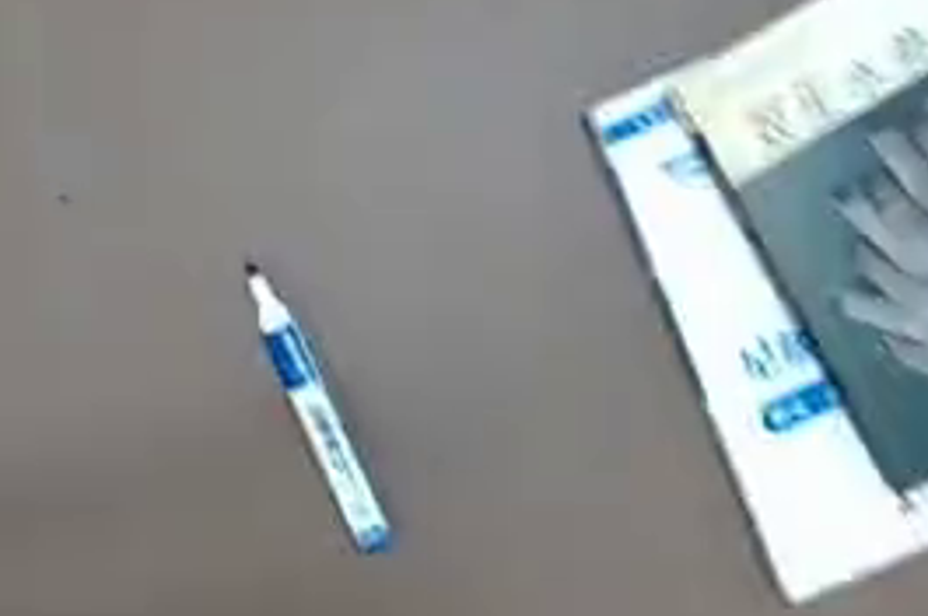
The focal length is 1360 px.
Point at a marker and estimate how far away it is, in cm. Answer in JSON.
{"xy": [281, 341], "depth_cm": 58.9}
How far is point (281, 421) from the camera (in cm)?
60.4
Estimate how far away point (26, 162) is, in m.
0.586
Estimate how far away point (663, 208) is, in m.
0.592
